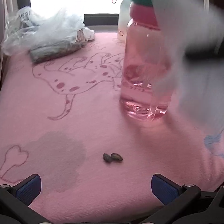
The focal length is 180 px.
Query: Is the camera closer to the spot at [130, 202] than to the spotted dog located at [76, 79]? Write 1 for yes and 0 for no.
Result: 1
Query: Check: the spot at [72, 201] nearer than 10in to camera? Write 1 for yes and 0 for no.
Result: 1
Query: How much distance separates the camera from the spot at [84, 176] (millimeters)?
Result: 171mm
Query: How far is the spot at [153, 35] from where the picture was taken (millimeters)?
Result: 156mm
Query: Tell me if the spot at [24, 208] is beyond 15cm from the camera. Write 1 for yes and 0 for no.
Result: 0
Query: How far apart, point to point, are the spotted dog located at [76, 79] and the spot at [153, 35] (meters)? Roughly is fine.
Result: 0.18m
